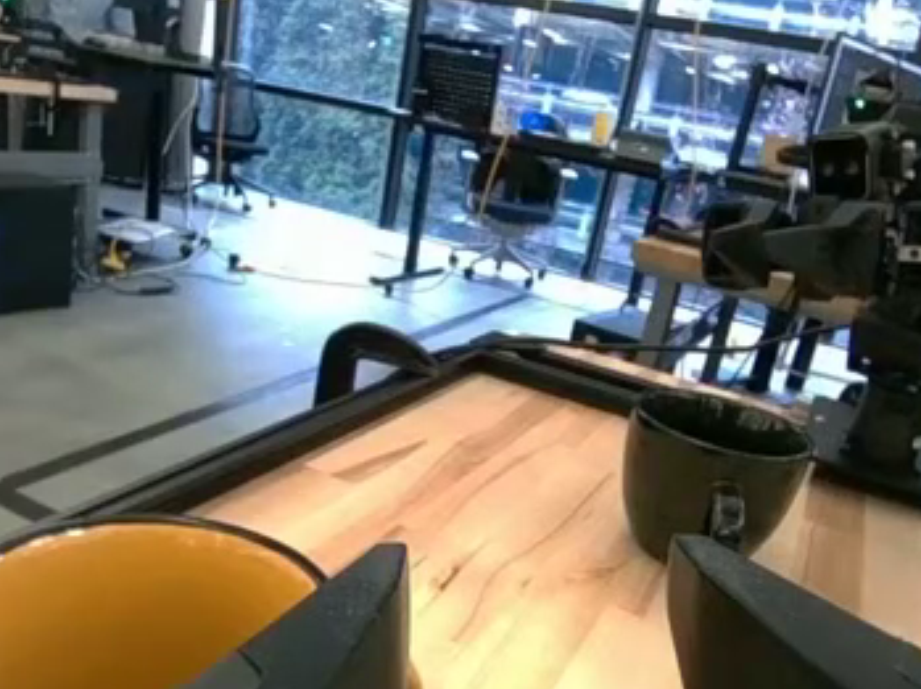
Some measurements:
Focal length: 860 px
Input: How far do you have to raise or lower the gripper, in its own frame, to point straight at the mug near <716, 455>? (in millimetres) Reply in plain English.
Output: You'd move 129 mm down.
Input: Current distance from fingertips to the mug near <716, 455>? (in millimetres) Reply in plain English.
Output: About 413 mm straight-line.
